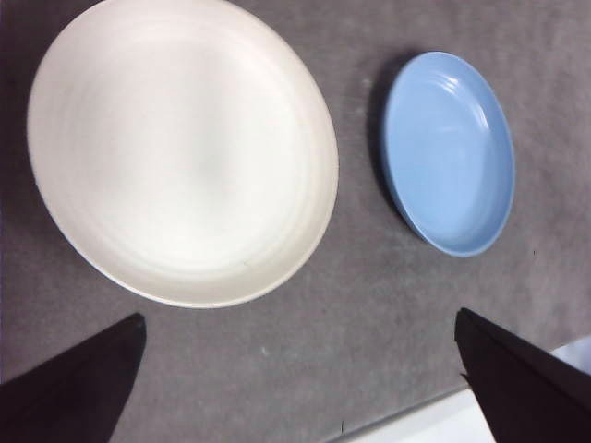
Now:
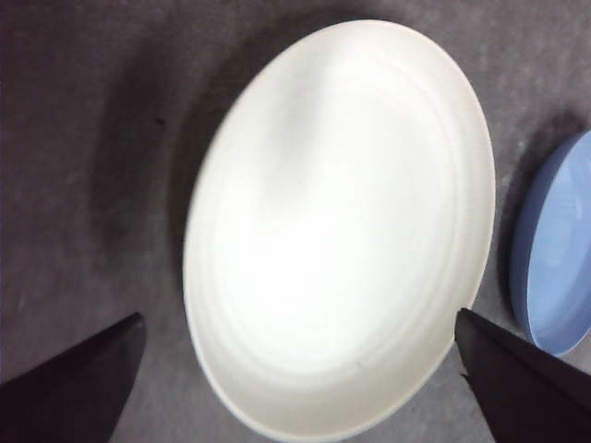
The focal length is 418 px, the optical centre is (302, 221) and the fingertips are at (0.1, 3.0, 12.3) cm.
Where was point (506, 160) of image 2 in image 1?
[354, 94]
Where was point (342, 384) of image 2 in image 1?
[231, 277]
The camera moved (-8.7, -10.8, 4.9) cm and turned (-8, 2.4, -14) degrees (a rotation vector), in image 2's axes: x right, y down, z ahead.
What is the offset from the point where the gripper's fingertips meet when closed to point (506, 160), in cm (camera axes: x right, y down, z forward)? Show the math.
Match in image 1: (354, 94)
Lens distortion: small
With the camera's turn undone = (354, 94) rotated by (8, -2.4, 14) degrees = (376, 44)
Shift in x = 376 - 506 = -130 px
Pixels from centre = 376 - 302 = 74 px
Depth = (focal length * move right - pixels from centre * move ahead) / shift = (418 * (-8.7) - 74 * 4.9) / (-130) = (-3636.6 - 362.6) / (-130) = -3999.2 / (-130) = 30.8 cm
Right of the camera = (x - centre x) * depth / focal length = (506 - 302) * 30.8 / 418 = 15.0 cm
Down from the camera = (y - centre y) * depth / focal length = (160 - 221) * 30.8 / 418 = -4.5 cm
Offset = (right, down, depth) - fingertips = (15.0, -4.5, 30.8) - (0.1, 3.0, 12.3) = (14.9, -7.5, 18.5) cm
Between the fingers? no
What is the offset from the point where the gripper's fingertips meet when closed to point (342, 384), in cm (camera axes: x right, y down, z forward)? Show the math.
Match in image 1: (231, 277)
Lens distortion: small
With the camera's turn undone = (231, 277) rotated by (8, -2.4, 14) degrees = (209, 198)
Shift in y = 198 - 384 = -186 px
Pixels from centre = 198 - 221 = -23 px
Depth = (focal length * move down - pixels from centre * move ahead) / shift = (418 * (-10.8) - (-23) * 4.9) / (-186) = (-4514.4 - (-112.7)) / (-186) = -4401.7 / (-186) = 23.7 cm
Right of the camera = (x - centre x) * depth / focal length = (342 - 302) * 23.7 / 418 = 2.3 cm
Down from the camera = (y - centre y) * depth / focal length = (384 - 221) * 23.7 / 418 = 9.2 cm
Offset = (right, down, depth) - fingertips = (2.3, 9.2, 23.7) - (0.1, 3.0, 12.3) = (2.2, 6.2, 11.4) cm
Between the fingers? no
